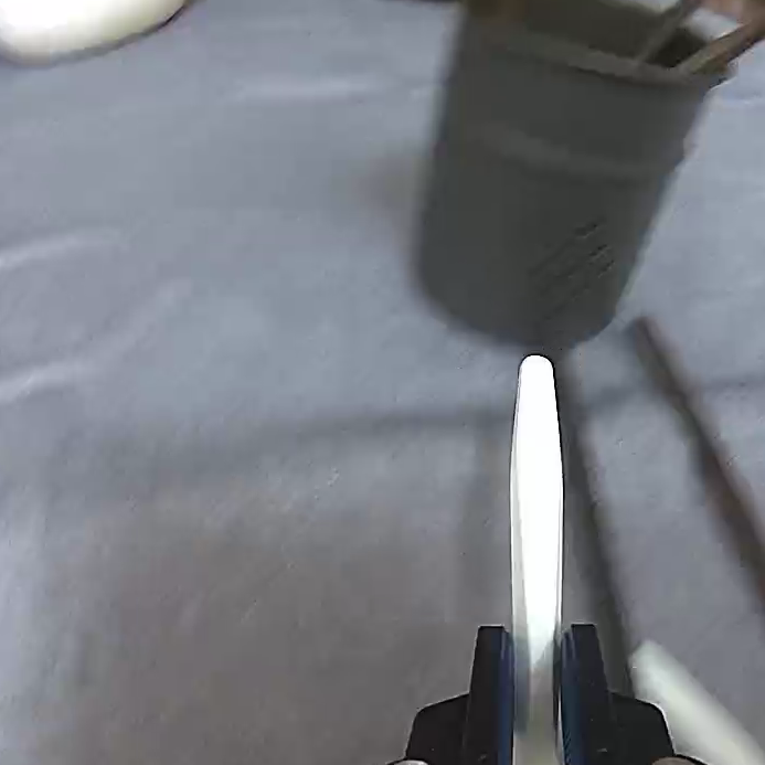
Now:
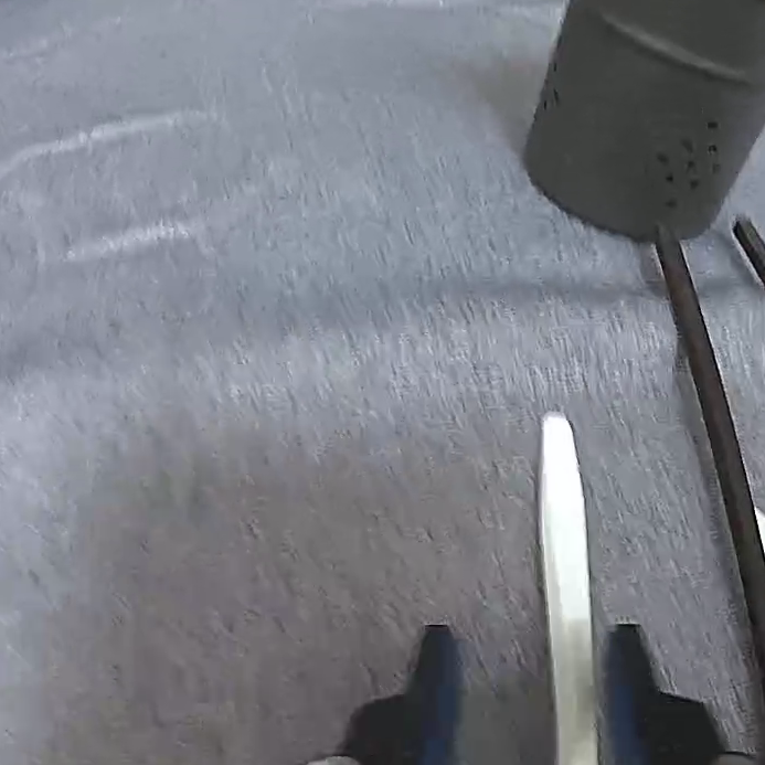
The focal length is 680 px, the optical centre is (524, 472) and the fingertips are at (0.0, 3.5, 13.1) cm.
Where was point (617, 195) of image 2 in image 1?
[500, 309]
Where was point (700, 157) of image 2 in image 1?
[584, 261]
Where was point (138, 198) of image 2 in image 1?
[35, 334]
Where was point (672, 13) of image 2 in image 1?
[542, 116]
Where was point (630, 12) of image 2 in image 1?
[499, 120]
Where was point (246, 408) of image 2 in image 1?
[119, 569]
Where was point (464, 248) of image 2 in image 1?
[341, 382]
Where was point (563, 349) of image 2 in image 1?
[435, 487]
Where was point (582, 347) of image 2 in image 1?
[456, 483]
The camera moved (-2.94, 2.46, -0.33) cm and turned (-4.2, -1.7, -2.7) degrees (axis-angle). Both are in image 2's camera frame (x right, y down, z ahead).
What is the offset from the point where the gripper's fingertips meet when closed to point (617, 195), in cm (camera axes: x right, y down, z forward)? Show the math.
Match in image 1: (500, 309)
Lens distortion: large, but it has little effect on this depth
Corrected for the turn = (500, 309) rotated by (4.2, 1.7, 2.7) degrees = (529, 255)
Parallax in x = 529 - 617 = -88 px
Pixels from centre = 529 - 524 = 5 px
Depth = (focal length × move right - pixels from centre × move ahead) / parallax = (680 × (-2.94) - 5 × (-0.33)) / (-88) = (-1999.2 - (-1.65)) / (-88) = -1997.55 / (-88) = 22.7 cm
Right of the camera ≈ 3.3 cm
Down from the camera ≈ -9.9 cm
Offset = (right, down, depth) - fingertips = (3.3, -9.9, 22.7) - (0.0, 3.5, 13.1) = (3.3, -13.4, 9.6) cm
Between the fingers? no
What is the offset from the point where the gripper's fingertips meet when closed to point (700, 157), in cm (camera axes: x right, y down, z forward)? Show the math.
Match in image 1: (584, 261)
Lens distortion: too large to triangulate
Depth by eye ≈ 21.0 cm
Right of the camera ≈ 6.0 cm
Down from the camera ≈ -10.8 cm
Offset = (right, down, depth) - fingertips = (6.0, -10.8, 21.0) - (0.0, 3.5, 13.1) = (6.0, -14.3, 7.9) cm
Between the fingers? no
